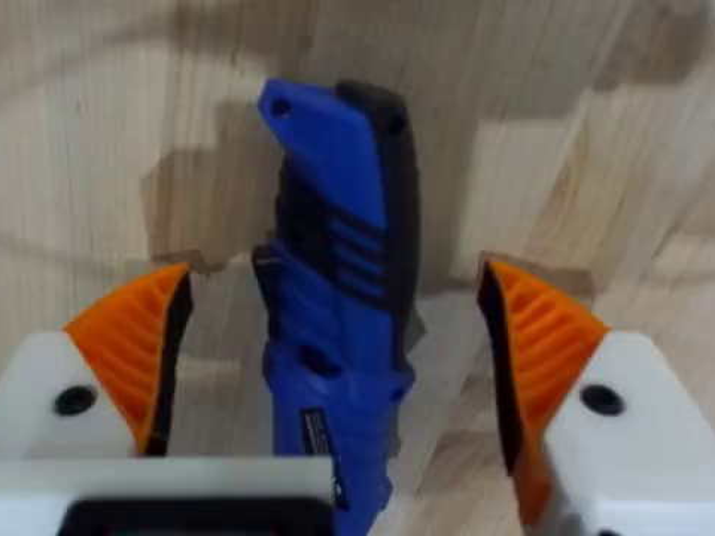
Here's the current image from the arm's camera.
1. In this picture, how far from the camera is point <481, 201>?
0.20 metres.
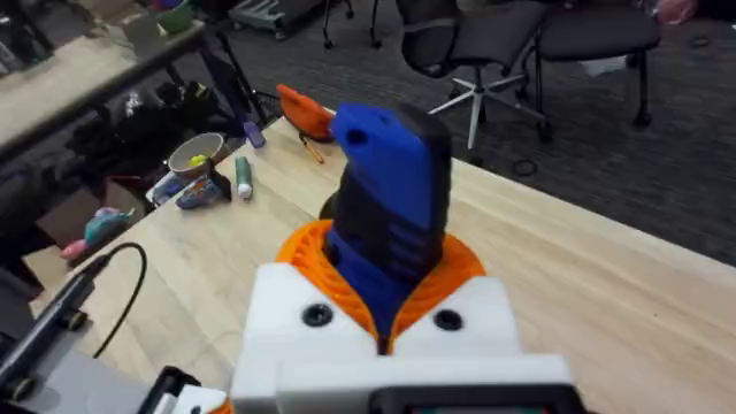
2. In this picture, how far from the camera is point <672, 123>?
2.02 metres.
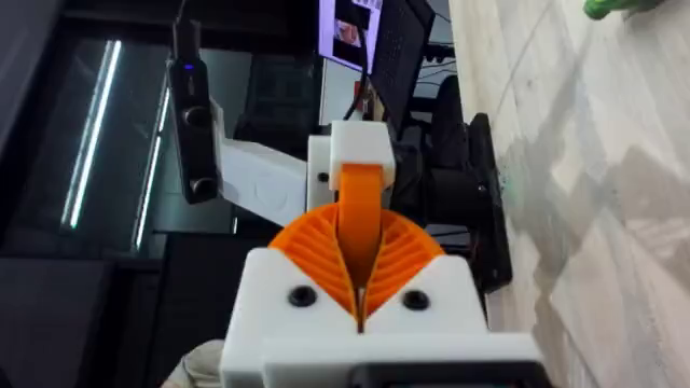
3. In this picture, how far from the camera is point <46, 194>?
2.57 metres.
